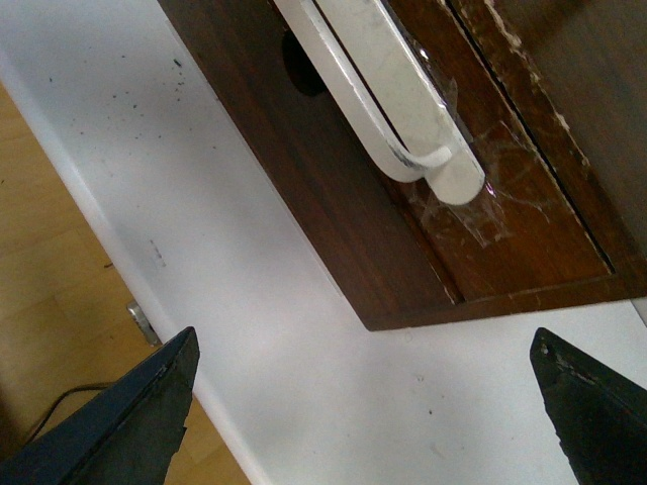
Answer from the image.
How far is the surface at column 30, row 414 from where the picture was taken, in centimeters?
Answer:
It's about 82.4 centimeters away.
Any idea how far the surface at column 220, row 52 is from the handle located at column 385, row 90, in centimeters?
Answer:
It's about 15.5 centimeters.
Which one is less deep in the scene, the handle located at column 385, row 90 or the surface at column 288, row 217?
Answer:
The handle located at column 385, row 90 is the nearer one.
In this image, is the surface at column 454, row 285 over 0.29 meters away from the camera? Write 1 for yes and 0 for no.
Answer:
0
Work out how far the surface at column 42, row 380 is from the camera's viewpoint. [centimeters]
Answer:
Approximately 84.6 centimeters.
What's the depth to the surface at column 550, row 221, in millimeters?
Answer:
Looks like 167 millimeters.
